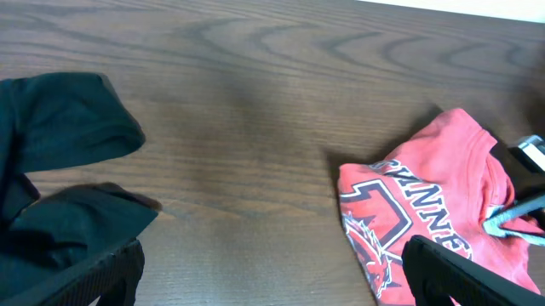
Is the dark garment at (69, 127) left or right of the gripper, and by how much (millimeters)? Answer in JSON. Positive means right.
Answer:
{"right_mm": -217}
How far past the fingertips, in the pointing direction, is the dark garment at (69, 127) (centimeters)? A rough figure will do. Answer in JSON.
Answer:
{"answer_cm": 20}
